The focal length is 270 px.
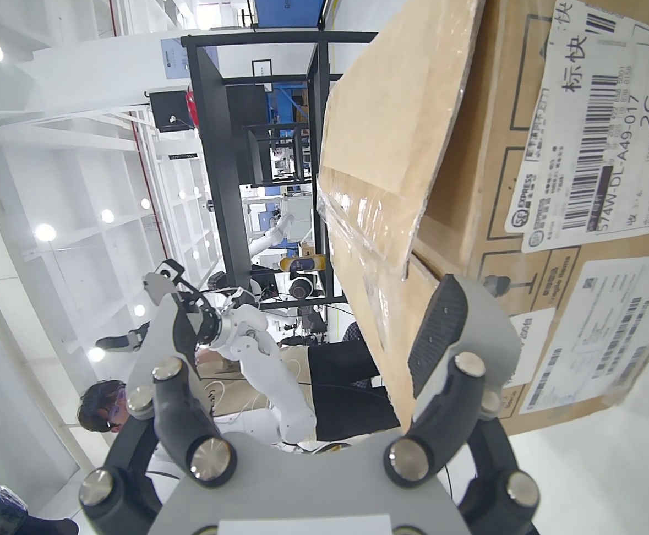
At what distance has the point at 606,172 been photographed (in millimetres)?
108

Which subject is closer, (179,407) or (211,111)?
(179,407)

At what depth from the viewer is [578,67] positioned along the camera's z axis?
8.8cm

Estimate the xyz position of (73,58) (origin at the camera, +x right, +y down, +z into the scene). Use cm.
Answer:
(-303.3, -251.6, 286.6)

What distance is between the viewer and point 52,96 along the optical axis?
296.0 cm

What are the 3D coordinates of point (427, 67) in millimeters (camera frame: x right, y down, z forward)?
(43, -84, 107)

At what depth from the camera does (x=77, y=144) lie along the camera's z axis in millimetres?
3568

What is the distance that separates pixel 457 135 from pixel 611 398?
0.786 ft

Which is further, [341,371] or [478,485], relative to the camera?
[341,371]

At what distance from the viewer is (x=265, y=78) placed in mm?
973

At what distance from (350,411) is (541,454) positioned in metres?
0.611

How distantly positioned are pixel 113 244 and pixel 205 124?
4.525 meters

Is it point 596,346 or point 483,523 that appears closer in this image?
point 483,523

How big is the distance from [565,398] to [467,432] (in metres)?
0.181

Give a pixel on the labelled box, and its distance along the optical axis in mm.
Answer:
[530, 157], 102 mm

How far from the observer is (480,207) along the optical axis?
10.9 centimetres

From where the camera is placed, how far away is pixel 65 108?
10.076ft

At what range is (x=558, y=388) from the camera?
0.563ft
